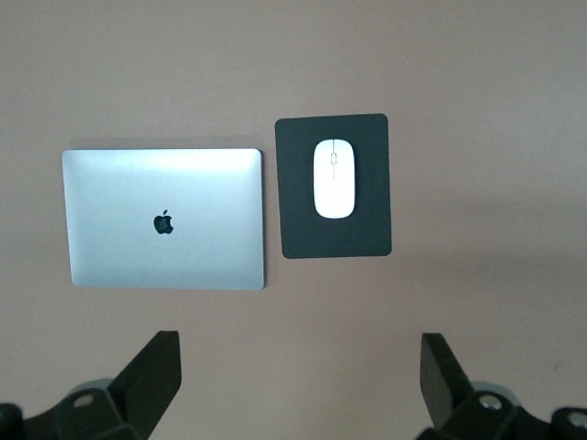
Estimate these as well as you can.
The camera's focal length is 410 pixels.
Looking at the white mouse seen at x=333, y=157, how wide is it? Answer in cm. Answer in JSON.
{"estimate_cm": 5.9}
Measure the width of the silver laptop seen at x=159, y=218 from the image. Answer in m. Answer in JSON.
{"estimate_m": 0.209}
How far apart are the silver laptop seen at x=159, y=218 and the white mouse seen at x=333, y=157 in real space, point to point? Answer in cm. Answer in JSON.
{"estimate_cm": 27.9}
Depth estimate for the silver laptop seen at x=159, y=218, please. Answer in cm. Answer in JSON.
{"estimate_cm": 61.6}
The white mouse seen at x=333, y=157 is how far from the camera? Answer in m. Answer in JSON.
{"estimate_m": 0.583}
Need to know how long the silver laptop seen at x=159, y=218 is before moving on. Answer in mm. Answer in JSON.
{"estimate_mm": 305}
